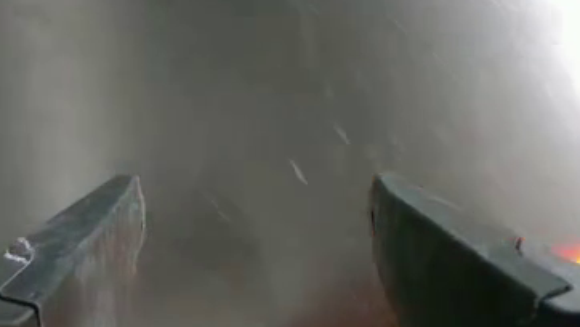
Comparing the spot at pixel (516, 292) with the spot at pixel (358, 165), the nearer to the camera is the spot at pixel (516, 292).
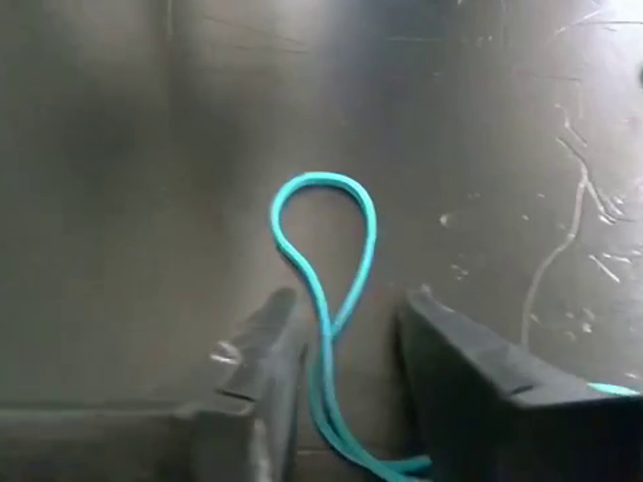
Comparing the spot at pixel (352, 145) with the spot at pixel (516, 367), the nearer to the camera is the spot at pixel (516, 367).
